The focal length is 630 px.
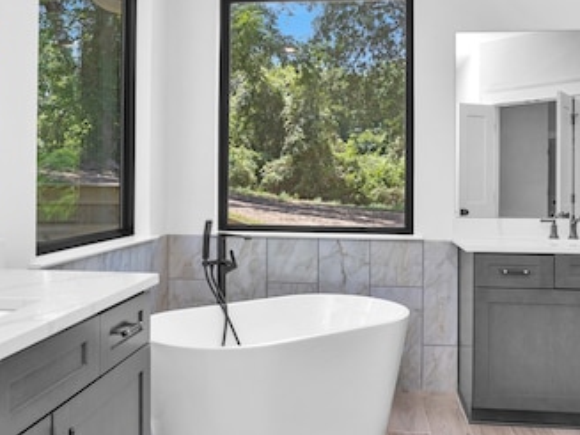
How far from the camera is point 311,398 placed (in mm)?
2602

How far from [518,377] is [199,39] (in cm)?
259

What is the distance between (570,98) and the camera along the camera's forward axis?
11.5 feet

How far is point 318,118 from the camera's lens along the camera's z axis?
3778mm

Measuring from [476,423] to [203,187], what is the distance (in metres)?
2.00

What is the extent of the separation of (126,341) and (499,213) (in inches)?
97.4

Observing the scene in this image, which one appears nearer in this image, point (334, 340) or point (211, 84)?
point (334, 340)

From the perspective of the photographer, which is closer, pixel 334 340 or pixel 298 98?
pixel 334 340

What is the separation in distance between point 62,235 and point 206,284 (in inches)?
43.9

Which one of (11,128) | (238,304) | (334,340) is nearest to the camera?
(11,128)

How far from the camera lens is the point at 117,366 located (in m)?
1.76

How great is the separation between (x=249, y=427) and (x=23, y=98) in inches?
58.9

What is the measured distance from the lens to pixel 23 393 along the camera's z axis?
1.29 meters

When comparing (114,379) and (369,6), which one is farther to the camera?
(369,6)

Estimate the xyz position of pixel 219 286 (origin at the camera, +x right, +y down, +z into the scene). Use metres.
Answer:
(-0.38, 0.37, 3.38)

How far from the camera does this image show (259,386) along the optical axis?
8.00ft

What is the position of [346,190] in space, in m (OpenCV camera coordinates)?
(0.35, -0.16, 3.79)

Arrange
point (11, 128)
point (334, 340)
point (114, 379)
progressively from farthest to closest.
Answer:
point (334, 340) > point (11, 128) > point (114, 379)

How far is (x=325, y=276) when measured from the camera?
12.1ft

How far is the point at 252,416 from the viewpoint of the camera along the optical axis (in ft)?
8.03

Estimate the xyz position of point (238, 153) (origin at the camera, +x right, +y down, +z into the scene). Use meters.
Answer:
(-0.32, -0.40, 3.86)

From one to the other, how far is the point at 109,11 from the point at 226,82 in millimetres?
832

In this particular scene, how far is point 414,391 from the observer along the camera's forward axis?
3641mm
